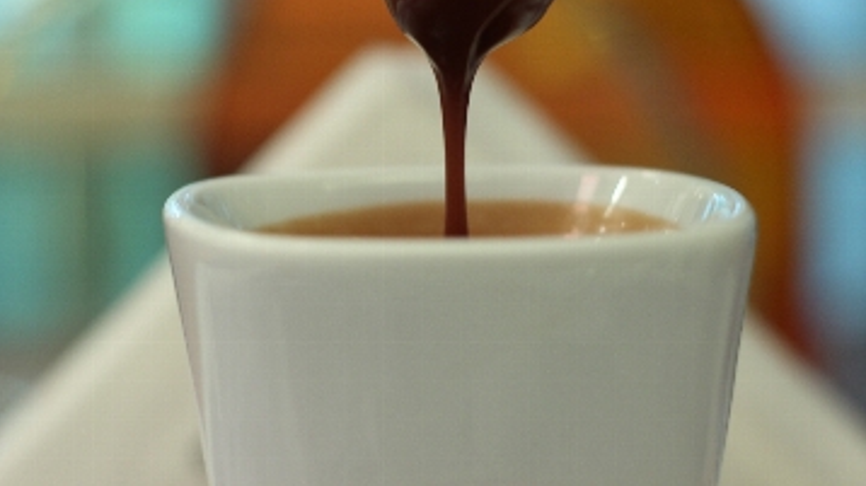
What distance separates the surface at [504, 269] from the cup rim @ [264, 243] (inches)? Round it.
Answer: About 1 inch.
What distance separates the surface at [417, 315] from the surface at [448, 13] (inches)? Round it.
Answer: About 2 inches.
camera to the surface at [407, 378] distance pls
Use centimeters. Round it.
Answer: About 17 centimeters.
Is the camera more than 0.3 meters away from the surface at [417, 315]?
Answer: No.
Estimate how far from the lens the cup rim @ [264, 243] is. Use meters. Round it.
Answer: About 0.17 meters.
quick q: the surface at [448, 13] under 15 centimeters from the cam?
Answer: No.
